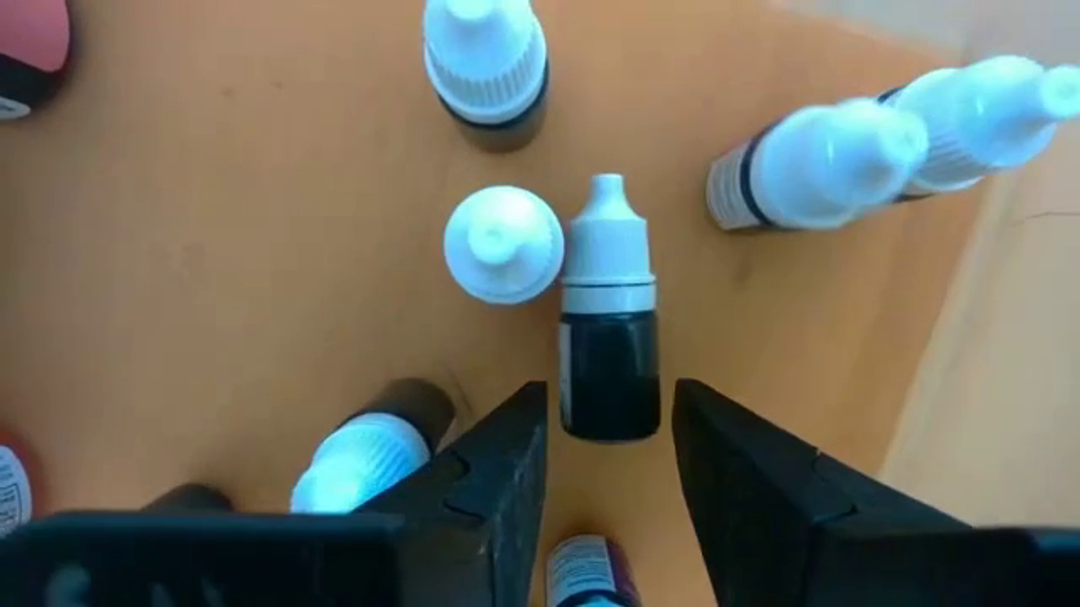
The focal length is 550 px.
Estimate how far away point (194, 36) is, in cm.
11.0
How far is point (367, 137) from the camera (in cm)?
11.2
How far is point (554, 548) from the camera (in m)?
0.118
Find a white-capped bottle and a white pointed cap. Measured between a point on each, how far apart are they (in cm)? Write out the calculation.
White-capped bottle: at (827, 166), depth ~ 7.3 cm
White pointed cap: at (503, 230), depth ~ 7.1 cm
Gap in the image plane ~ 4.4 cm
Depth gap = 7.3 - 7.1 = 0.2 cm
Total distance = sqrt(gap in the image plane**2 + depth gap**2) = sqrt(4.4**2 + 0.2**2) = 4.4 cm
